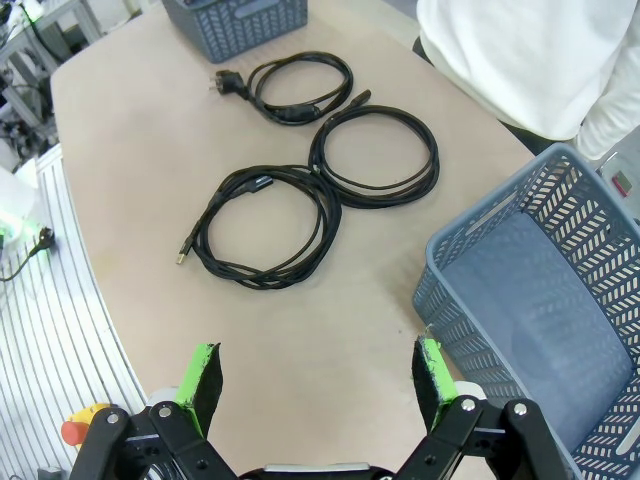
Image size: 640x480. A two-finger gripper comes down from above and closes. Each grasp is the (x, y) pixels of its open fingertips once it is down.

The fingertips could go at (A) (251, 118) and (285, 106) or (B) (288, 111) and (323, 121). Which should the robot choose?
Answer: A

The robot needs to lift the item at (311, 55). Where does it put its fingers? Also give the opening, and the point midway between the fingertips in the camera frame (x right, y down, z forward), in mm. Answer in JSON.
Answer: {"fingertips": [[245, 109], [270, 100]], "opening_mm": 39, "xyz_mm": [-92, -211, 503]}

